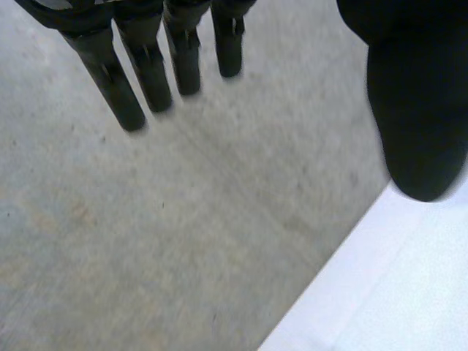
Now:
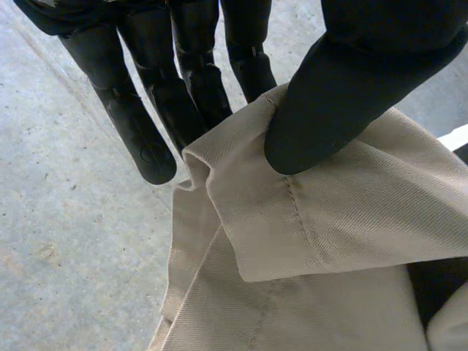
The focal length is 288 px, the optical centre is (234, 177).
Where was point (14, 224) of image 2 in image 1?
[43, 180]
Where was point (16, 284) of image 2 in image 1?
[52, 244]
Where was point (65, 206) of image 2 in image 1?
[96, 160]
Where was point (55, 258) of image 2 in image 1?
[90, 216]
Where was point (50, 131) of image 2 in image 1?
[74, 78]
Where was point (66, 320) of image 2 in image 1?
[107, 282]
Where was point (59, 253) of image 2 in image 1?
[94, 211]
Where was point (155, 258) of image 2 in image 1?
[197, 214]
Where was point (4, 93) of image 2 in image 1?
[19, 39]
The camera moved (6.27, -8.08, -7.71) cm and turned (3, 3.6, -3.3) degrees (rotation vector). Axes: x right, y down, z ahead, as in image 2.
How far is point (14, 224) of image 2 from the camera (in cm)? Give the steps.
Match in image 1: (43, 180)
Lens distortion: small
With the camera's turn undone = (43, 180) rotated by (-3, -3.6, 3.3) degrees = (15, 184)
Shift in y = 184 - 224 = -40 px
Pixels from centre = 184 - 177 = 7 px
Depth = (focal length * move down - pixels from centre * move ahead) / shift = (288 * (-8.08) - 7 * (-7.71)) / (-40) = (-2327.04 - (-53.97)) / (-40) = -2273.07 / (-40) = 56.8 cm
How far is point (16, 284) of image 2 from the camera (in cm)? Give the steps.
Match in image 1: (52, 244)
Lens distortion: small
With the camera's turn undone = (52, 244) rotated by (-3, -3.6, 3.3) degrees = (19, 252)
Shift in y = 252 - 284 = -32 px
Pixels from centre = 252 - 177 = 75 px
Depth = (focal length * move down - pixels from centre * move ahead) / shift = (288 * (-8.08) - 75 * (-7.71)) / (-32) = (-2327.04 - (-578.25)) / (-32) = -1748.79 / (-32) = 54.6 cm
